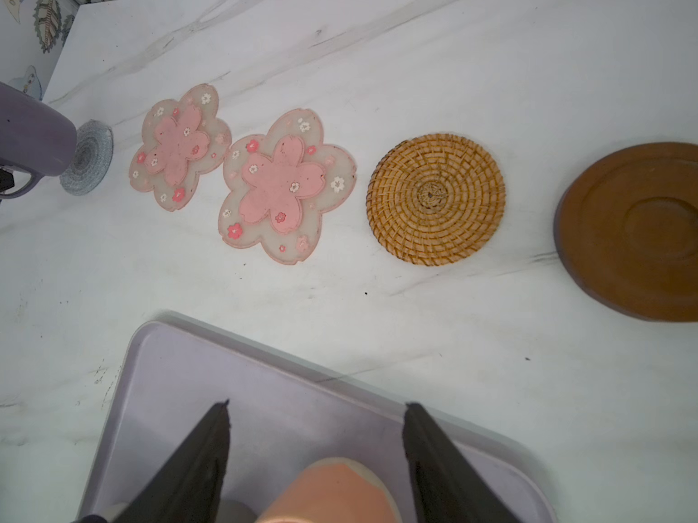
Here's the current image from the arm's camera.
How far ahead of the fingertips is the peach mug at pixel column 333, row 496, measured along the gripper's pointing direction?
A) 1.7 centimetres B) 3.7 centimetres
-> B
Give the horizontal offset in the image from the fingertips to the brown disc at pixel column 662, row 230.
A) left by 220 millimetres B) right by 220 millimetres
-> B
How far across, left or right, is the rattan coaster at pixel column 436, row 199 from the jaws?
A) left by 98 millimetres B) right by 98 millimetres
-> B
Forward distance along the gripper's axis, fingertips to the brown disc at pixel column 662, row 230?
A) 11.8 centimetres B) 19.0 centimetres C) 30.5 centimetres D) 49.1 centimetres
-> A
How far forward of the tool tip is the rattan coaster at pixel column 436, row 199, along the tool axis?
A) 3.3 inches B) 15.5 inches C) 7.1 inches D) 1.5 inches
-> C
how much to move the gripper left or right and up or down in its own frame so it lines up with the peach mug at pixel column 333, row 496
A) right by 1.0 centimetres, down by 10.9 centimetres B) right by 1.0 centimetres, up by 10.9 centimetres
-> A
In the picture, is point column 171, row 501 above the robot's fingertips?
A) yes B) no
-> B
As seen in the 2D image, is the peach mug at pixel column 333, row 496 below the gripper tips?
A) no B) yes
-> B
